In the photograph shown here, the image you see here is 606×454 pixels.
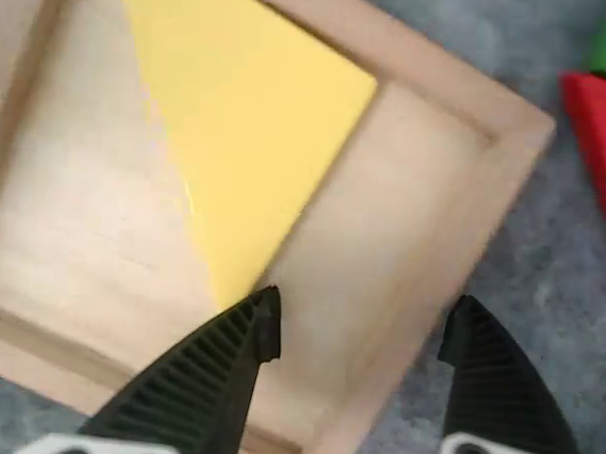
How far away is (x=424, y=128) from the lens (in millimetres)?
116

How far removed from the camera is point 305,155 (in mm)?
115

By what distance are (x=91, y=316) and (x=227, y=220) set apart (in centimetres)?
4.8

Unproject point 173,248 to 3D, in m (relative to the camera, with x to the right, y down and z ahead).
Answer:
(-0.035, 0.006, 0.124)

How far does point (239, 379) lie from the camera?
9.9 centimetres

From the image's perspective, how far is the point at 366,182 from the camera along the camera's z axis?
119 mm

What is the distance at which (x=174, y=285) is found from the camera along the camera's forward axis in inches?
4.97

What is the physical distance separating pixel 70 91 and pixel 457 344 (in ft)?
0.363

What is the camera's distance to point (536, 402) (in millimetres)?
84

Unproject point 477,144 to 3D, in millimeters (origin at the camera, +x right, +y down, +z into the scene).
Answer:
(44, -21, 118)

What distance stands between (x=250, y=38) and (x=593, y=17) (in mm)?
82

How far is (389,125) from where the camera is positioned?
11.6 cm

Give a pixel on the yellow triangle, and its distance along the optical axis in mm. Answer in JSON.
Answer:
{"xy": [246, 118], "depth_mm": 113}

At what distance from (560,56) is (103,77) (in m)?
0.112

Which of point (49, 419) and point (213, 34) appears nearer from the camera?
point (213, 34)

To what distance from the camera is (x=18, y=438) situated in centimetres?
13.2
